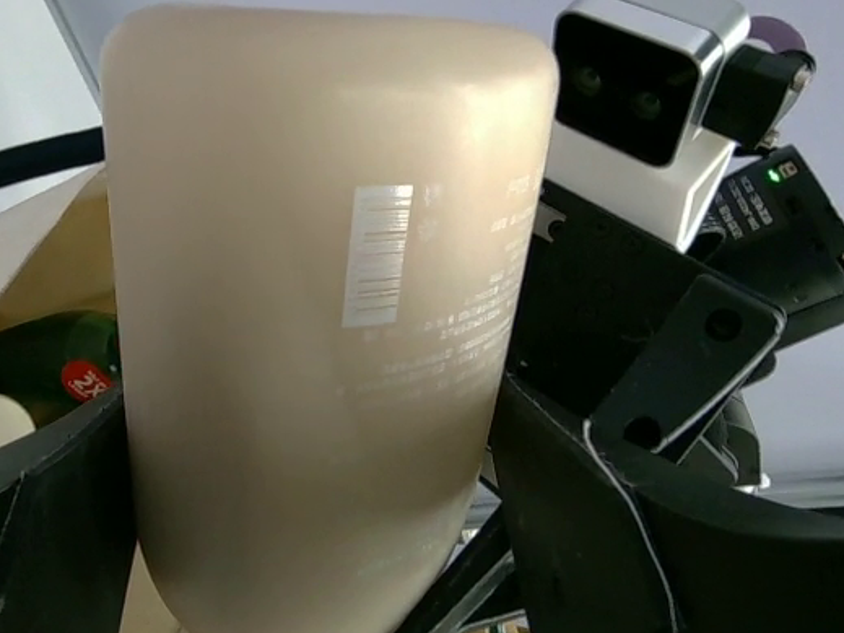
- How much space is there between your fingertips and the beige pump bottle near <326, 174>? Report lengths in centimeters. Number only.
= 8.0
- right of the claw: the green bottle near <51, 362>?
= No.
- How far should I advance the hand so its fingertips are level with the green bottle near <51, 362>? Report lengths in centimeters. Number only.
= 9.6
